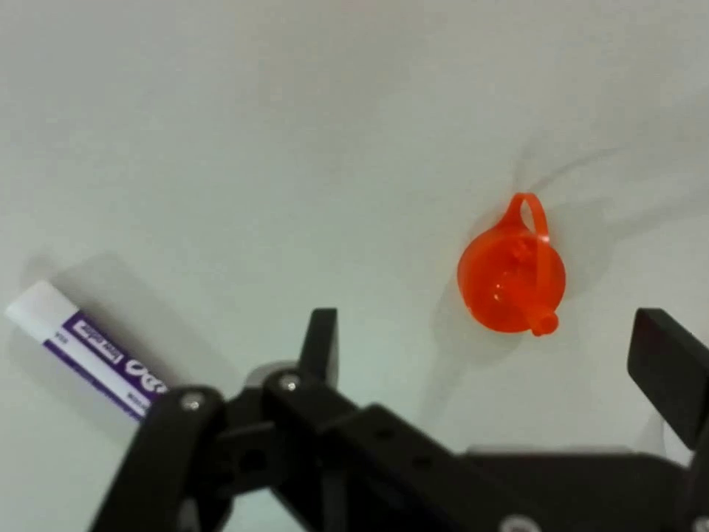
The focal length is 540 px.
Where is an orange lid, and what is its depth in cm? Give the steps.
Location: (512, 279)
Opposite edges: (459, 289), (558, 254)
Span in the image = √((558 − 459)² + (289 − 254)²) = 105 px
Actual span ≈ 3.8 cm
Depth = focal length × actual span ÷ span in the image = 540 × 3.8 ÷ 105 = 19.5 cm
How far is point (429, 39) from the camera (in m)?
0.191
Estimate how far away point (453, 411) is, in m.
0.239
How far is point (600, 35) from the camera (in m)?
0.193
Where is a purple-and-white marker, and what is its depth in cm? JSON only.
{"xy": [43, 312], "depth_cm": 20.1}
